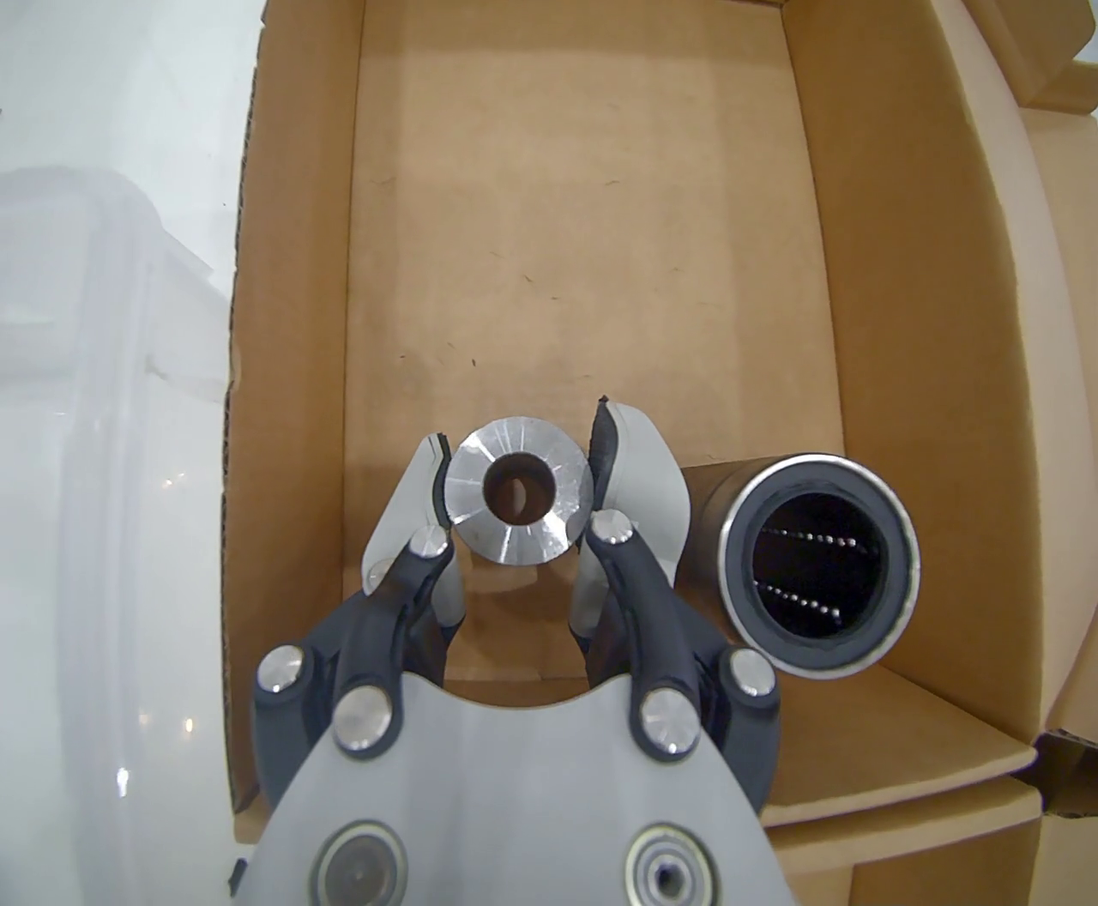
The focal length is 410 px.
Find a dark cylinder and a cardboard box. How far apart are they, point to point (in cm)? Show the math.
Dark cylinder: at (844, 605), depth ≈ 9.9 cm
Cardboard box: at (768, 227), depth ≈ 17.3 cm
Offset across the image ≈ 13.6 cm
Depth offset = 17.3 − 9.9 = 7.4 cm
Straight-line distance = √(offset across the image² + depth offset²) = √(13.6² + 7.4²) = 15.5 cm
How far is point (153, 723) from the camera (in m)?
0.149
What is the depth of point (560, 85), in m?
0.175
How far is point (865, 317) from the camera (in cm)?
15.6
